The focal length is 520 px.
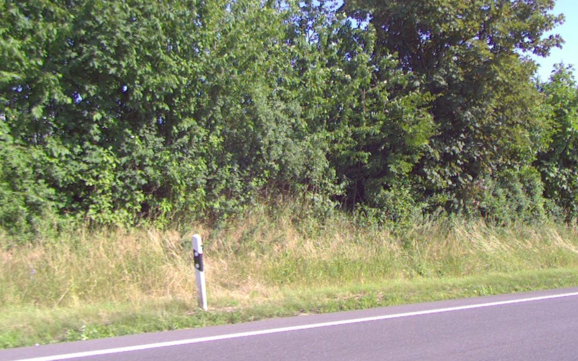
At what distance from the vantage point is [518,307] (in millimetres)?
8422

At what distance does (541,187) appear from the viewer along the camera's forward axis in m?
19.0

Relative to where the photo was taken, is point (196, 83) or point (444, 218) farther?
point (444, 218)

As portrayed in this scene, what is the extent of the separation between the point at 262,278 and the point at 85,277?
10.4 ft

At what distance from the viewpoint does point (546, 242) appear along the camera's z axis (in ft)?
52.4

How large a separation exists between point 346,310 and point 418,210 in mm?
7875

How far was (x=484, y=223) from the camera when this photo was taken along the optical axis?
15.8 m

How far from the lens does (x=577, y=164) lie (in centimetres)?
1887

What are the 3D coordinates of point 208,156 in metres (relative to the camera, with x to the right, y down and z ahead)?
(-1.76, -0.49, 11.31)

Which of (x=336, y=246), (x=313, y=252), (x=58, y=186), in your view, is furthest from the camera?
(x=336, y=246)

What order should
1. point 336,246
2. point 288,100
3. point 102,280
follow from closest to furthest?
point 102,280 < point 336,246 < point 288,100

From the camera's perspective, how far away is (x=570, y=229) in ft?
56.8

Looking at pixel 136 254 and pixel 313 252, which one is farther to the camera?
pixel 313 252

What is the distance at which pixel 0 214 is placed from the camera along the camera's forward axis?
9.01 metres

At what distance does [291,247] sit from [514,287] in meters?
4.48

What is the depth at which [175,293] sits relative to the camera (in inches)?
278

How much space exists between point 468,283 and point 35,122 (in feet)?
29.5

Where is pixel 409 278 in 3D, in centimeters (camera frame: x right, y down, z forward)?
(241, 191, 1061)

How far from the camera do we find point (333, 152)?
44.4 feet

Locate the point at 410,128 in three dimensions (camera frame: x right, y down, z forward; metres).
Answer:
(2.89, -1.18, 12.78)

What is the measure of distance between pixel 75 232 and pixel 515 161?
13.2 meters

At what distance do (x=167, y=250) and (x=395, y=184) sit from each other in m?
7.15
